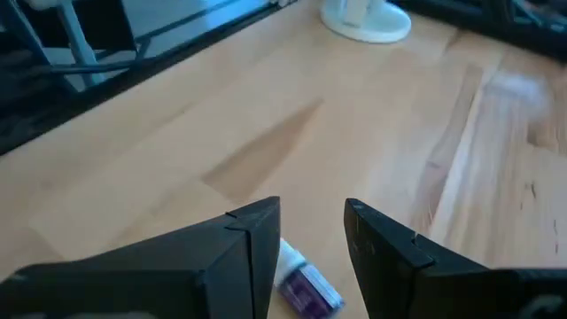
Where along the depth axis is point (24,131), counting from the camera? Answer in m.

0.171 m.

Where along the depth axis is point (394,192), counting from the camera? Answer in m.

0.177 m.

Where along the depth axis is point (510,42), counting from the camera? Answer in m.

0.333 m.

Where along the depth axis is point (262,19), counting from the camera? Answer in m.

0.322 m.

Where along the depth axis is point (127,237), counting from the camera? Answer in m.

0.142 m.

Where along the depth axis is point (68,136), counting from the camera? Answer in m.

0.181 m.

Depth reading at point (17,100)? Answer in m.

0.166 m.

